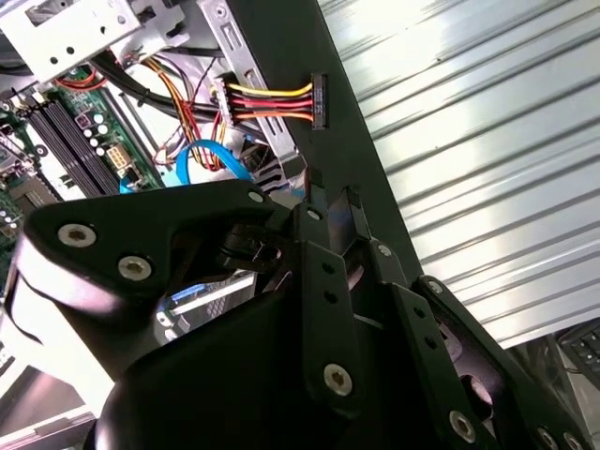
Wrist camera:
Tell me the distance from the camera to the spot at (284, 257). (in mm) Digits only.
112
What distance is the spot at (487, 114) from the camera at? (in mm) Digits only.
366
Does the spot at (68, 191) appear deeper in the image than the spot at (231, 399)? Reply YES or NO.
YES
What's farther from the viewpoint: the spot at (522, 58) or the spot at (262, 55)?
spot at (522, 58)
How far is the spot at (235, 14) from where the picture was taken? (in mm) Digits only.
165
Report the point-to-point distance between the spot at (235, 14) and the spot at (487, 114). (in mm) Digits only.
295
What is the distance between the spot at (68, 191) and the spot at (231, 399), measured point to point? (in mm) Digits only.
384
